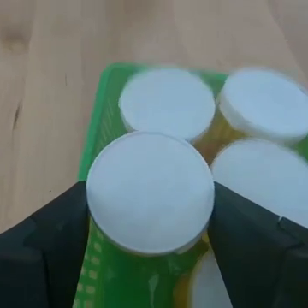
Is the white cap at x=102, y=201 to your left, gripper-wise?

Yes

